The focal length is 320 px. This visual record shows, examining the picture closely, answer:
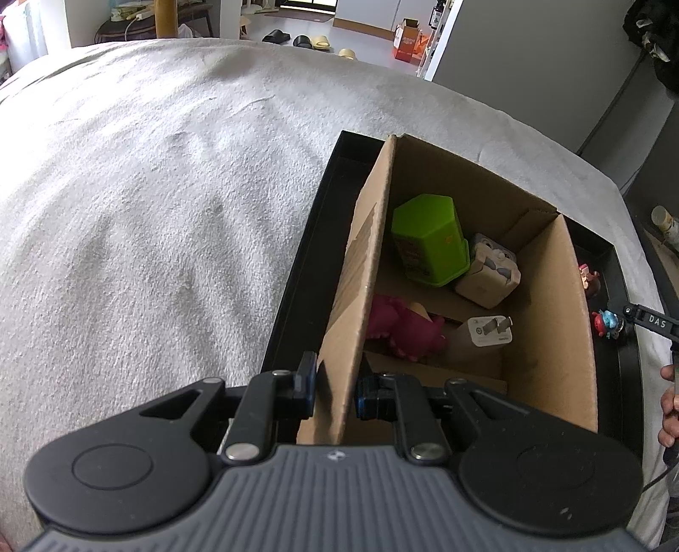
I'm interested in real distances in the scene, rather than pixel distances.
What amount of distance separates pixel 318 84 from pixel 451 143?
244 millimetres

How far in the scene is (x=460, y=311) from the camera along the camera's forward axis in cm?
24.9

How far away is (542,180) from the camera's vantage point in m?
0.44

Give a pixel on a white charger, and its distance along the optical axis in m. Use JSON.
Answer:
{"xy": [484, 335], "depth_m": 0.197}

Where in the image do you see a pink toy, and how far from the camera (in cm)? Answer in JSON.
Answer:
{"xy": [399, 327], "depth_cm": 20.5}

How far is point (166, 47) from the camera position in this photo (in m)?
0.50

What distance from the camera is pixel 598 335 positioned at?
28.6cm

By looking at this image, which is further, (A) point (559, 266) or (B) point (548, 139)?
(B) point (548, 139)

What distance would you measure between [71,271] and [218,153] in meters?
0.21

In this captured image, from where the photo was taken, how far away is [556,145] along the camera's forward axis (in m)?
0.54

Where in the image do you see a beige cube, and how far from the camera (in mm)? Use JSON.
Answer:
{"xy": [487, 271], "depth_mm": 229}

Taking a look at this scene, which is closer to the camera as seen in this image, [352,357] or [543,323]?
[352,357]

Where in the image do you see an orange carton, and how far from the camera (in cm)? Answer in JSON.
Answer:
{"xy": [407, 40], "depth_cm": 169.0}

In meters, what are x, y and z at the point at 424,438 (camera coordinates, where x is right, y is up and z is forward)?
(0.020, -0.035, 0.063)

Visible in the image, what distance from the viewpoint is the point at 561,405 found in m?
0.16

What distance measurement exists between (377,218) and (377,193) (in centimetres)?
2.5

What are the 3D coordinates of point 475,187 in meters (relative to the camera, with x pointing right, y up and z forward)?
(0.108, 0.073, 0.220)

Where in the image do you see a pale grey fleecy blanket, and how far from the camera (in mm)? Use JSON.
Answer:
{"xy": [148, 204], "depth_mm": 271}

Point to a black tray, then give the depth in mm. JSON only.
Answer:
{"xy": [293, 271], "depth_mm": 222}

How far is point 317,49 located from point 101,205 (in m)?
2.02

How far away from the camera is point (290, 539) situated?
0.03 metres

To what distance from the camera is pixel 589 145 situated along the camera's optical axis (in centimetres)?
123.3

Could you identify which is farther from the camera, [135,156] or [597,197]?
[597,197]
